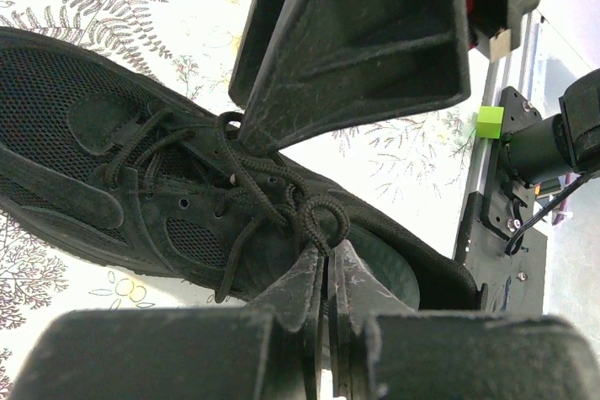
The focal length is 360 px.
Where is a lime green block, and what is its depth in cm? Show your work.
Location: (490, 121)
Edge pixels: (487, 137), (492, 106)
Span in the image = √((492 - 487)² + (137 - 106)²) = 31 px
True span ≈ 3.6 cm
Depth = focal length × true span / span in the image = 360 × 3.6 / 31 = 41.8 cm
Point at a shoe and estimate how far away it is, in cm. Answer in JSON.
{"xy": [118, 170], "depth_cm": 14.7}
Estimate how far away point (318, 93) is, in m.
0.12
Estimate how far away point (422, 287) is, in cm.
19.7
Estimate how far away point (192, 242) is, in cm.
15.3
